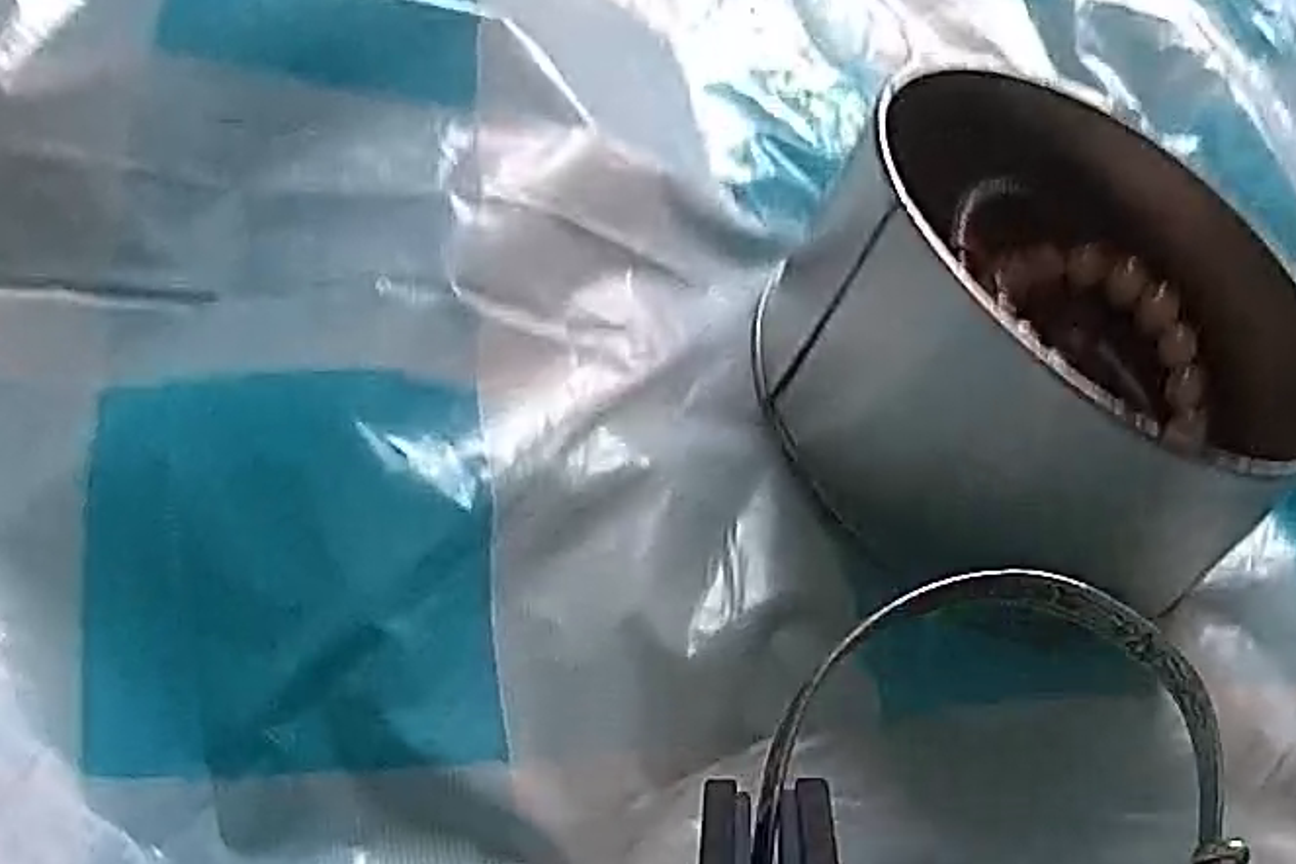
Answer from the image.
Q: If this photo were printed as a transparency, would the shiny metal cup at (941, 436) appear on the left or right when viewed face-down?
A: left
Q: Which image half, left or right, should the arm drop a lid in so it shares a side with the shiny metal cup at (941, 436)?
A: right
